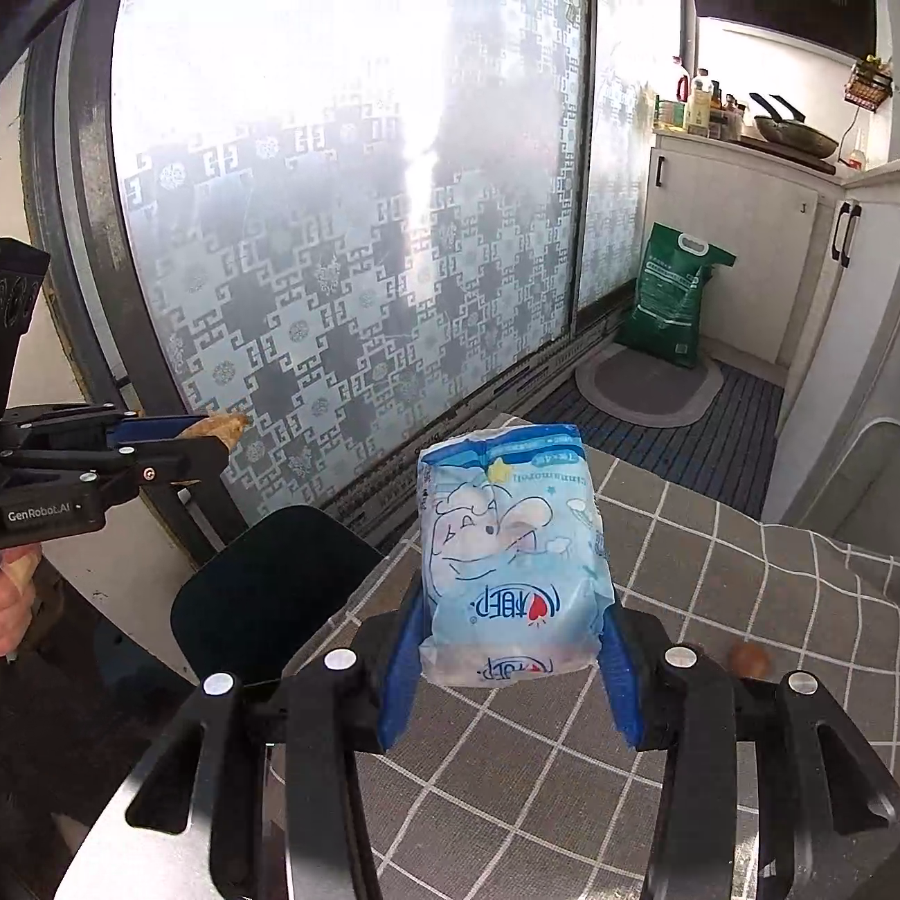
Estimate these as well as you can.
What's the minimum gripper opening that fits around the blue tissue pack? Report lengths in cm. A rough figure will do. Approximately 5 cm
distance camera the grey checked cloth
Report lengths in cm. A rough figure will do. Approximately 12 cm
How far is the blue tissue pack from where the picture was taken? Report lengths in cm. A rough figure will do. Approximately 10 cm
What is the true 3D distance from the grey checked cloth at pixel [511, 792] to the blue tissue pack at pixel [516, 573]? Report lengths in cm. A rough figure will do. Approximately 9 cm
